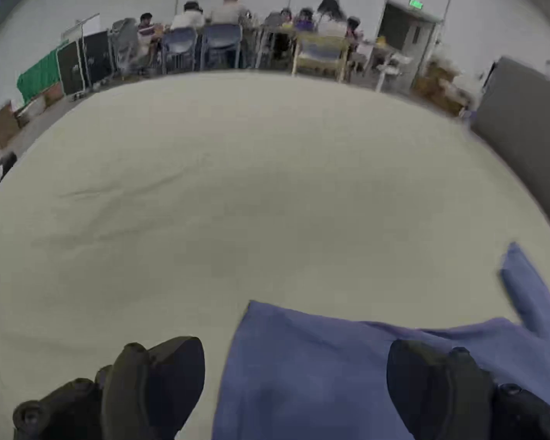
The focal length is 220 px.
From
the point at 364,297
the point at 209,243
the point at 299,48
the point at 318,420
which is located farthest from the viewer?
the point at 299,48

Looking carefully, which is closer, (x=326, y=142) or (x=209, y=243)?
(x=209, y=243)

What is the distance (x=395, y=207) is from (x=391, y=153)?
0.181m

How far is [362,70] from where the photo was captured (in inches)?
116.53

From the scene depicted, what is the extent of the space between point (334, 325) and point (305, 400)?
0.071 meters

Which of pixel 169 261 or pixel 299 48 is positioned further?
pixel 299 48

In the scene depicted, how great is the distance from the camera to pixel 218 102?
53.2 cm

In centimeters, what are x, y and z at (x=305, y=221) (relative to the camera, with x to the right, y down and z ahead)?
(3.6, 0.2, 25.7)

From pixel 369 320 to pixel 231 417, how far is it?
0.148 m

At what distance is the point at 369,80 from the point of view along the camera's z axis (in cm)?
293.1

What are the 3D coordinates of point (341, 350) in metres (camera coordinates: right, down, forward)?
(0.055, 0.112, 0.159)

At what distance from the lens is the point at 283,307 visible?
18.6 cm

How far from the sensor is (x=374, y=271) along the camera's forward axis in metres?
0.215

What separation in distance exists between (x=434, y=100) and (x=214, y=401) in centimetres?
579.8

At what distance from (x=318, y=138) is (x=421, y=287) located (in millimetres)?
322

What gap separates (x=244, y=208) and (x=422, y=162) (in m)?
0.399

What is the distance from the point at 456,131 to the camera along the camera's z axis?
675 mm

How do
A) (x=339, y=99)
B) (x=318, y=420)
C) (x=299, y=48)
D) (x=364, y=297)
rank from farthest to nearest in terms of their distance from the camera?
(x=299, y=48) → (x=339, y=99) → (x=364, y=297) → (x=318, y=420)

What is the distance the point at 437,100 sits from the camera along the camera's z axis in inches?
140.03

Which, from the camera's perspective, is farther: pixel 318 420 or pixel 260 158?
pixel 260 158

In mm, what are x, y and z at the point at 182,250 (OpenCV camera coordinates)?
(-99, 30, 222)

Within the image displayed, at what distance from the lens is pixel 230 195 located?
282 millimetres

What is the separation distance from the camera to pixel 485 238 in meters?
0.261
